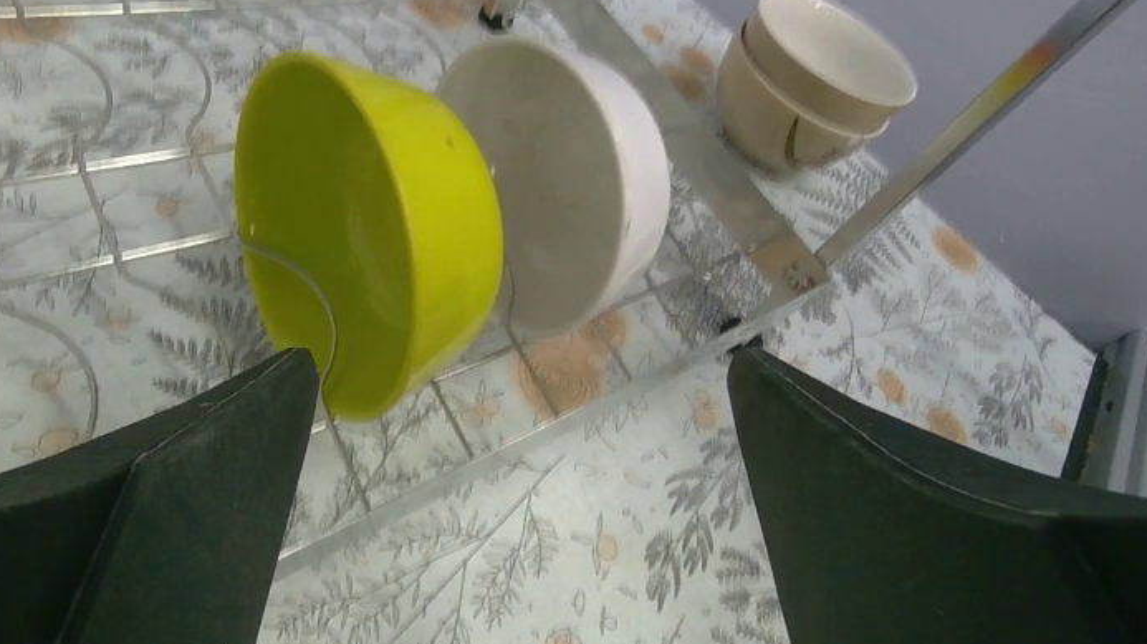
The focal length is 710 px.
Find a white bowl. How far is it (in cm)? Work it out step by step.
Position in the image: (555, 113)
Endpoints: (527, 40), (604, 307)
Size in pixels = sqrt((604 - 527)**2 + (307 - 40)**2) = 278 px
Real size ~ 9.3 cm
Depth = focal length * real size / size in pixels = 710 * 9.3 / 278 = 23.8 cm
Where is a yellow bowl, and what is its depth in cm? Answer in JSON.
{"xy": [364, 184], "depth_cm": 25.0}
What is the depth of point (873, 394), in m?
0.402
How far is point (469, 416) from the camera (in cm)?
30.2
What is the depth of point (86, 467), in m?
0.082
